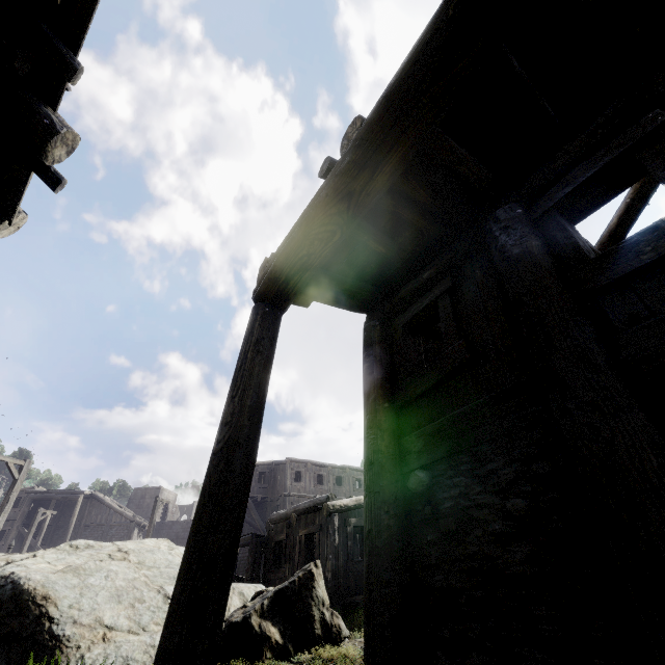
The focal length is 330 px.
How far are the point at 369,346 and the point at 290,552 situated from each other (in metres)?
10.9

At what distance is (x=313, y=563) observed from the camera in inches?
286

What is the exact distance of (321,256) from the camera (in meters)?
3.86

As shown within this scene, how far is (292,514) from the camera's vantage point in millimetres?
13031

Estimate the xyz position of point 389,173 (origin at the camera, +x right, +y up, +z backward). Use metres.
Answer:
(0.53, 1.49, -3.11)

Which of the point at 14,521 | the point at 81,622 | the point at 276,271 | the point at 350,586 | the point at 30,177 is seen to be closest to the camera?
the point at 276,271

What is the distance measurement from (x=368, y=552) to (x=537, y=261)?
11.7ft

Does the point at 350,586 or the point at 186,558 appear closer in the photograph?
the point at 186,558

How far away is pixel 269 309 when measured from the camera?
438cm

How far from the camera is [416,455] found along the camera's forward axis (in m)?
4.03

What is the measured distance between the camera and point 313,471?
29.8 metres

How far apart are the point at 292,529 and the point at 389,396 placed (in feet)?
35.4

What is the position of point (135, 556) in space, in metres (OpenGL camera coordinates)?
(-4.59, -5.22, -7.75)

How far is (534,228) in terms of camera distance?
143 inches

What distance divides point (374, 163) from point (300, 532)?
12.8 m

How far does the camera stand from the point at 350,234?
4.42 metres

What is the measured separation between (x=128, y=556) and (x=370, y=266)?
849cm

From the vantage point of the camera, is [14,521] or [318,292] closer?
[318,292]

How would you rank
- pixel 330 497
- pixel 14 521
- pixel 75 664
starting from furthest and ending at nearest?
pixel 14 521, pixel 330 497, pixel 75 664

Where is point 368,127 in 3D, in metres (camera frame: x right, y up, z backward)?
(0.32, 1.81, -2.93)

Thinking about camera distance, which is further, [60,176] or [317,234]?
[60,176]

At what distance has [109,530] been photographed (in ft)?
114

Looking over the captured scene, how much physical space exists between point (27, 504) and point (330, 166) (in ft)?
150
